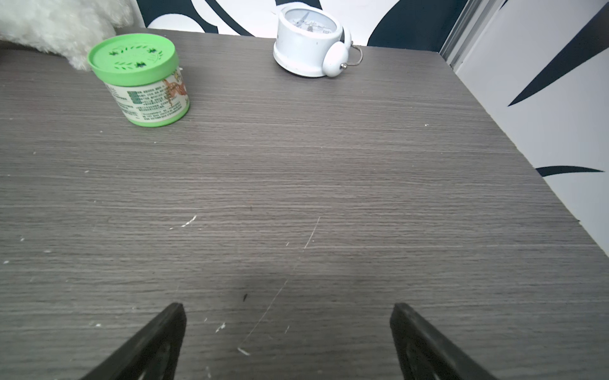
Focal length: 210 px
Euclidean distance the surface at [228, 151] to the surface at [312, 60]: 0.167 m.
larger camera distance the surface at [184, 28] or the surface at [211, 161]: The surface at [184, 28].
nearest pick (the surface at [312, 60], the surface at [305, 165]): The surface at [305, 165].
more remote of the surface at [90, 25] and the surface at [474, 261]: The surface at [90, 25].
